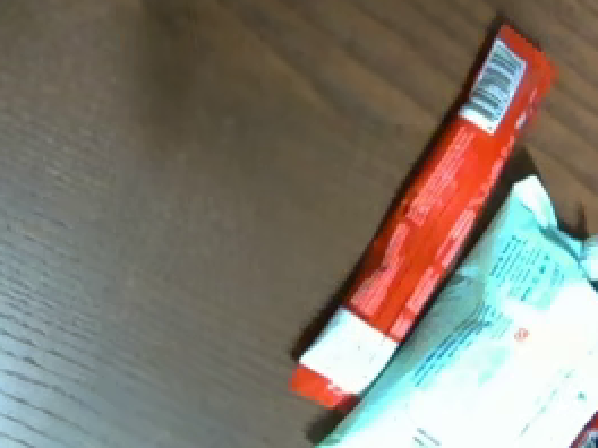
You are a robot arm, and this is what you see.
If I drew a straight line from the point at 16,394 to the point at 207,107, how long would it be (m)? That's roughly 0.119 metres.
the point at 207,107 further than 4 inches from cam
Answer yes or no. Yes
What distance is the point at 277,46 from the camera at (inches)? Depth: 10.3 inches.
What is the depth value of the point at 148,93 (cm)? Somewhere near 25.2 centimetres.
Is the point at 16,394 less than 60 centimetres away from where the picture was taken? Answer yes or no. Yes
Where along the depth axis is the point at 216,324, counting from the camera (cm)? About 26.7 centimetres.
